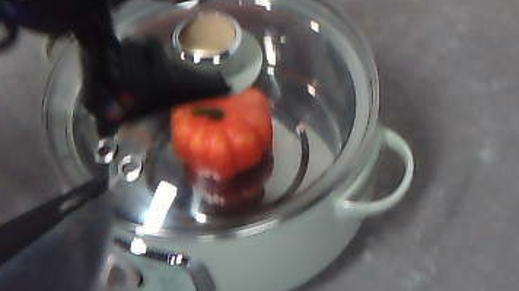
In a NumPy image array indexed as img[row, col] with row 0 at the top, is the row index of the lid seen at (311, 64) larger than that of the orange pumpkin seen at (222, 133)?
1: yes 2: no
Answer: 2
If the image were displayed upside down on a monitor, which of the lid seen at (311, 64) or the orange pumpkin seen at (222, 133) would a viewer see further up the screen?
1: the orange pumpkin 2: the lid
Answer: 1
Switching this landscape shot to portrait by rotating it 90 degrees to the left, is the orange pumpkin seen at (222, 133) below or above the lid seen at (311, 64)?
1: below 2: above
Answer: 1
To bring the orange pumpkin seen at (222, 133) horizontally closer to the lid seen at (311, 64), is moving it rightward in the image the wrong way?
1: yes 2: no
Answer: 2
